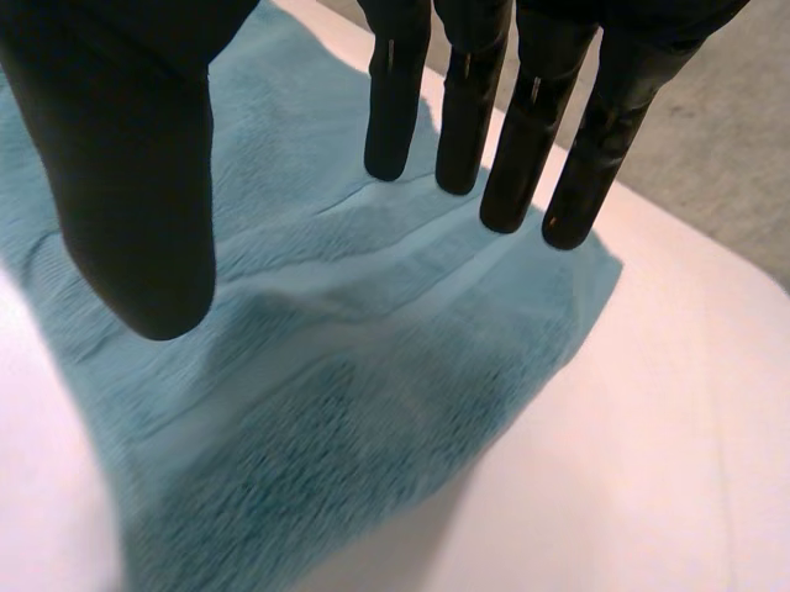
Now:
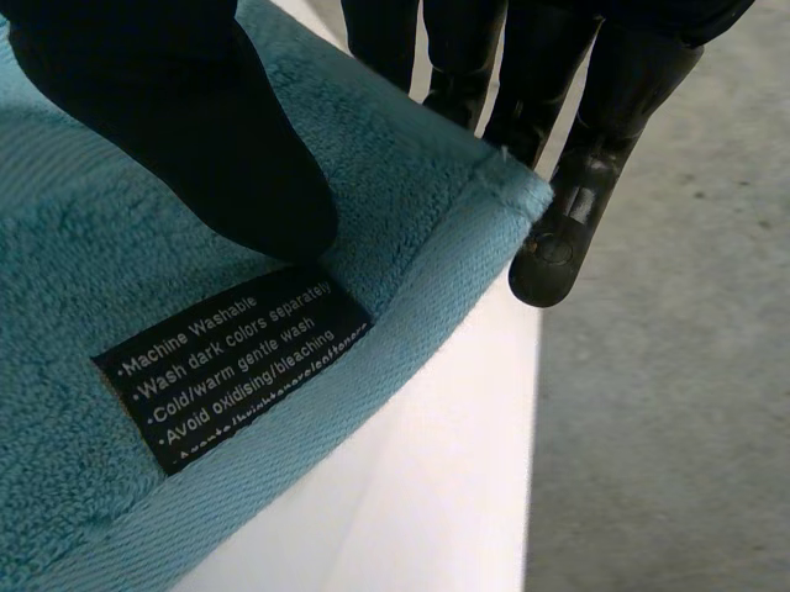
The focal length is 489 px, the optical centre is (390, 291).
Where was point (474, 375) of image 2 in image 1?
[752, 356]
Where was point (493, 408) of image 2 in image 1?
[783, 383]
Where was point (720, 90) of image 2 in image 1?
out of view
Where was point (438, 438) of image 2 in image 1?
[749, 405]
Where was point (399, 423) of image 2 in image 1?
[713, 393]
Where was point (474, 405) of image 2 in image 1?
[765, 380]
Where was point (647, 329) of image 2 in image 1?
out of view
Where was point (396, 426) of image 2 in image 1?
[712, 394]
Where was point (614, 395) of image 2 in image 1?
out of view
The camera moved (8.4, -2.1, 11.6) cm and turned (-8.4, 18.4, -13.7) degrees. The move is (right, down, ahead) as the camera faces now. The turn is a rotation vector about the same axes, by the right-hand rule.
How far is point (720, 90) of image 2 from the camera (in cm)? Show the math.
In image 1: out of view, so can't triangulate
Estimated depth ≈ 46.8 cm
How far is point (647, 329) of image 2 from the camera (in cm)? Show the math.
In image 1: out of view, so can't triangulate
Estimated depth ≈ 60.4 cm
